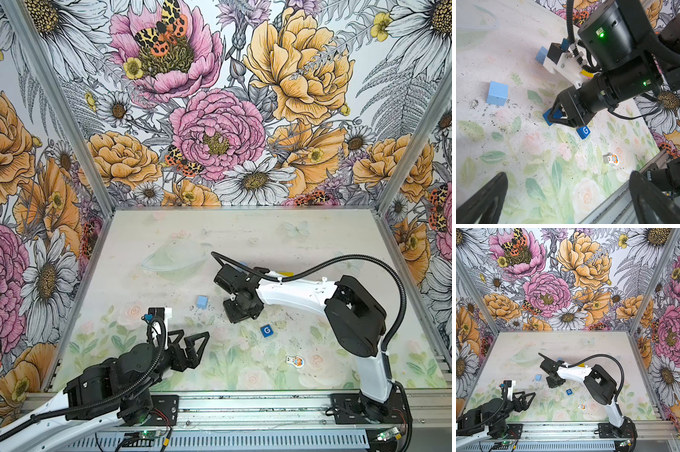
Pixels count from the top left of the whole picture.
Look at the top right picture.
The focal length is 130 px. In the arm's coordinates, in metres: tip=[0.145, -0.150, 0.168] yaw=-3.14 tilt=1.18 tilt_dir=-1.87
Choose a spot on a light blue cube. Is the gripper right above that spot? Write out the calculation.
Light blue cube: pixel (497, 96)
Spot straight below the gripper: (508, 193)
Error right in the image ≈ -0.064 m
Error up in the image ≈ 0.135 m
Image right, in the arm's axes = (cos(yaw), sin(yaw)) = (cos(-3.14), sin(-3.14)) = (-1.000, -0.002)
Image up, in the arm's axes = (-sin(yaw), cos(yaw)) = (0.002, -1.000)
Move = error right * image right + error up * image up = -0.064 * (-1.000, -0.002) + 0.135 * (0.002, -1.000) = (0.064, -0.135) m
Goal = tip + move = (0.145, -0.150) + (0.064, -0.135) = (0.209, -0.285) m
Length of the move = sqrt(0.064^2 + (-0.135)^2) = 0.149 m
Lined up (within 0.02 m)? 0.149 >= 0.02, so no
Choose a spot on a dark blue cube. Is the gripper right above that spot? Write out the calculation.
Dark blue cube: pixel (556, 114)
Spot straight below the gripper: (508, 193)
Error right in the image ≈ 0.060 m
Error up in the image ≈ 0.146 m
Image right, in the arm's axes = (cos(yaw), sin(yaw)) = (cos(-3.14), sin(-3.14)) = (-1.000, -0.002)
Image up, in the arm's axes = (-sin(yaw), cos(yaw)) = (0.002, -1.000)
Move = error right * image right + error up * image up = 0.060 * (-1.000, -0.002) + 0.146 * (0.002, -1.000) = (-0.060, -0.146) m
Goal = tip + move = (0.145, -0.150) + (-0.060, -0.146) = (0.085, -0.296) m
Length of the move = sqrt((-0.060)^2 + (-0.146)^2) = 0.158 m
Lined up (within 0.02 m)? 0.158 >= 0.02, so no
